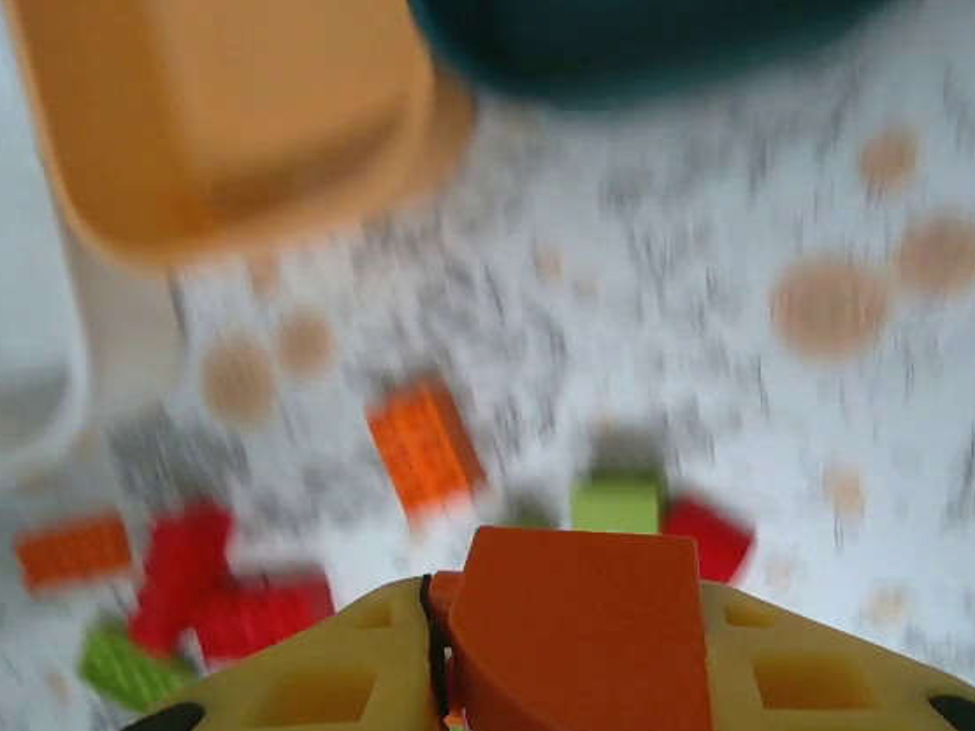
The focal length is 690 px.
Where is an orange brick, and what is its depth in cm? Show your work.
Position in the image: (79, 549)
Opposite edges: (67, 523), (79, 580)
Size in pixels = √((79 − 67)² + (580 − 523)²) = 58 px
Physical size ≈ 3.0 cm
Depth = focal length × physical size / size in pixels = 690 × 3.0 / 58 = 35.7 cm
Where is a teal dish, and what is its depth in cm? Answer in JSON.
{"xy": [582, 25], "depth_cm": 25.7}
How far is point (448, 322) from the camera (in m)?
0.288
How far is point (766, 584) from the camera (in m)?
0.261
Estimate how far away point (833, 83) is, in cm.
24.0
